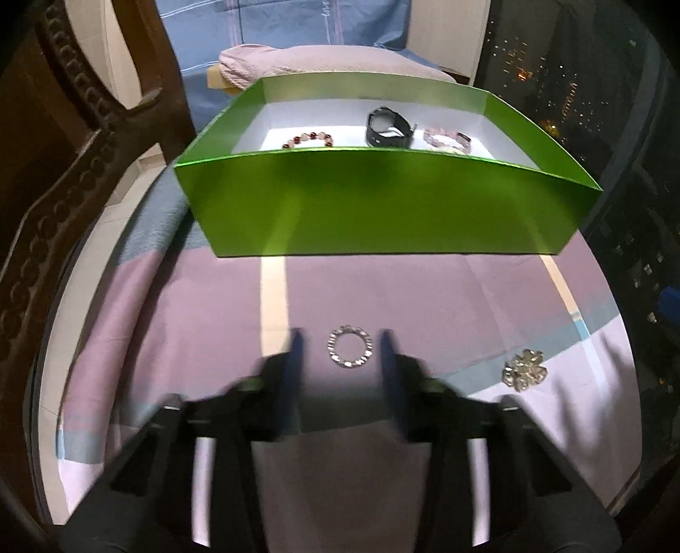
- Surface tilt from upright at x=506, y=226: 1°
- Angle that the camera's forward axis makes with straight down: 35°
